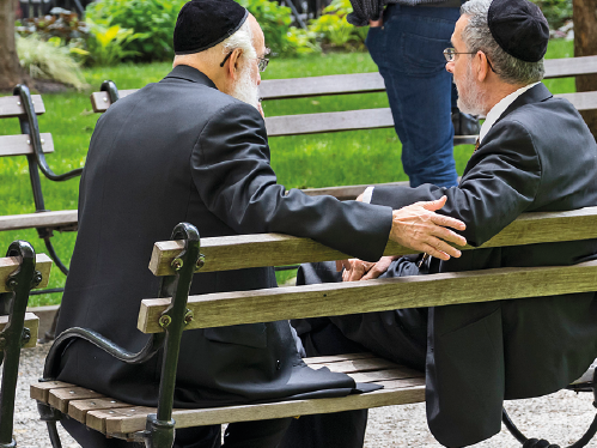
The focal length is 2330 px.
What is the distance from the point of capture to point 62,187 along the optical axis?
16314 mm

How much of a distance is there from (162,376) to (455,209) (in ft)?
2.99

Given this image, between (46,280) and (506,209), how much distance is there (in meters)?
1.23

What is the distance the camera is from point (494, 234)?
6184 millimetres

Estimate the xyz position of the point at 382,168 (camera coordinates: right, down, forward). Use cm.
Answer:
(61, -40, 1697)

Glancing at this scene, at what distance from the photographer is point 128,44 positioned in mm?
28425

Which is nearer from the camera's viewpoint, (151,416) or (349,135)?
(151,416)

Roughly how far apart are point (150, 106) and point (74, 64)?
58.9 feet

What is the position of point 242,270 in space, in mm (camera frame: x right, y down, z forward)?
(-155, 127, 6434)

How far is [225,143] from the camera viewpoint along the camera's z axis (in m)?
6.19

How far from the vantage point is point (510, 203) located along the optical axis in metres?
6.20

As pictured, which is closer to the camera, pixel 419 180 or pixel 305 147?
pixel 419 180

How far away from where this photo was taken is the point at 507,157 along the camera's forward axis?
6406mm

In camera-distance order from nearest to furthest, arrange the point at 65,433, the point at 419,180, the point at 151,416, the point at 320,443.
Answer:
the point at 151,416
the point at 320,443
the point at 65,433
the point at 419,180

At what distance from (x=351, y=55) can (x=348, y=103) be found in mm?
6674

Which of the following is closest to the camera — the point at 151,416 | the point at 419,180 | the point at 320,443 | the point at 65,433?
the point at 151,416

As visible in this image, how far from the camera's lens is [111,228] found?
6.43 meters

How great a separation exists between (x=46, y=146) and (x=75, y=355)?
19.2ft

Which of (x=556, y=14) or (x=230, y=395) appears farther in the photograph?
(x=556, y=14)

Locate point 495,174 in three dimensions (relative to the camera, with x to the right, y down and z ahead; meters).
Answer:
(0.53, -0.13, 6.30)

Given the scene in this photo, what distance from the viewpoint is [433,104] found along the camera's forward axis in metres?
11.5

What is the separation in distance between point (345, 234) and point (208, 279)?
1.77ft

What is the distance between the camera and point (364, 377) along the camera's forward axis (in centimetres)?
685
